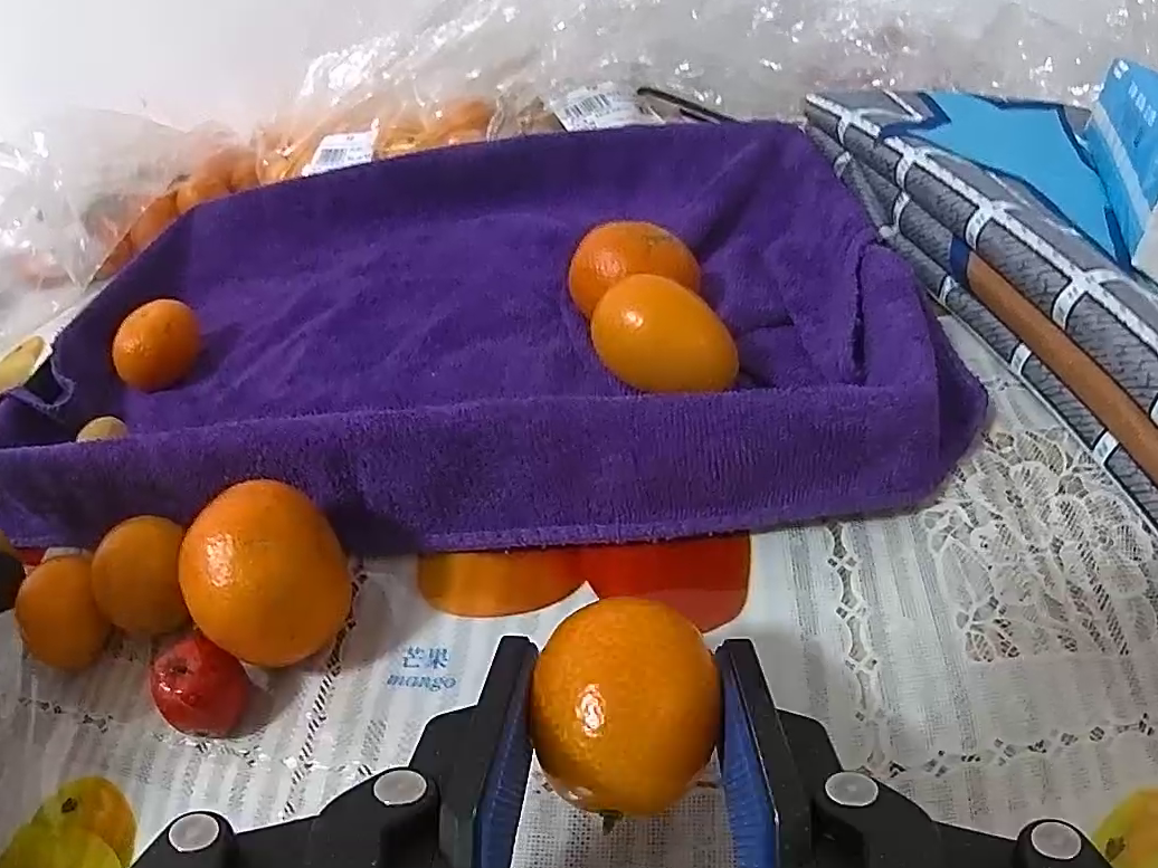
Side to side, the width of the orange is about 3 centimetres.
